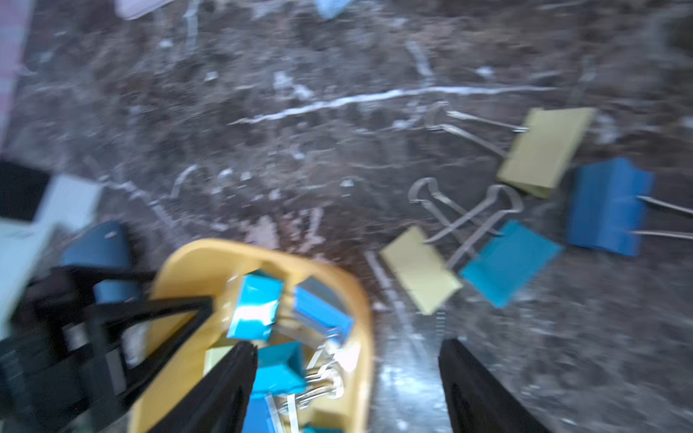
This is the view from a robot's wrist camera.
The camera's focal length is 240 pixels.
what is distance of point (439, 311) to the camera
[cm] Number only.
18.5

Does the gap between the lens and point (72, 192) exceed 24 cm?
Yep.

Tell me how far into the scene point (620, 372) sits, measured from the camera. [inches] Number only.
6.1

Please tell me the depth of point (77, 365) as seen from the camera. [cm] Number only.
13.6

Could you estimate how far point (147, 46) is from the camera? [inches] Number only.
11.4

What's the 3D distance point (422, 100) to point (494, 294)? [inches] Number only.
5.7

